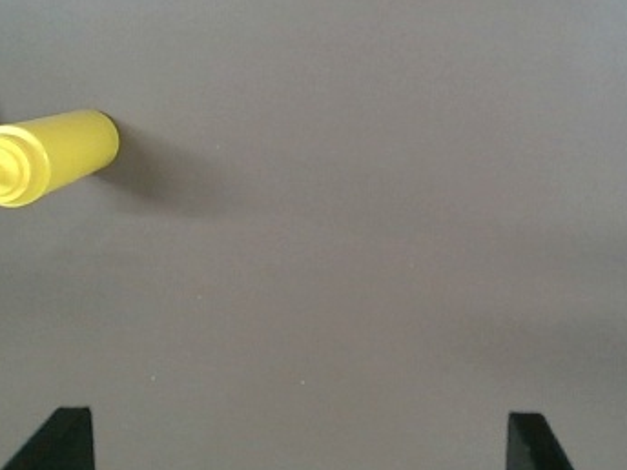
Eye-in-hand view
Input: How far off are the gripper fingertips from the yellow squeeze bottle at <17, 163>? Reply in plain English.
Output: The straight-line distance between the gripper tips and the yellow squeeze bottle at <17, 163> is 11.8 inches.
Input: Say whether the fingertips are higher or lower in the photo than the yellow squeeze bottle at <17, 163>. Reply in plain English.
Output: The fingertips are lower in the photo.
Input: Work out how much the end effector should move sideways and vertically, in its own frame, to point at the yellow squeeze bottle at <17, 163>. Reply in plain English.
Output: The sideways and vertical offset from the gripper's axis to the yellow squeeze bottle at <17, 163> is 6.9 inches left and 1.4 inches up.
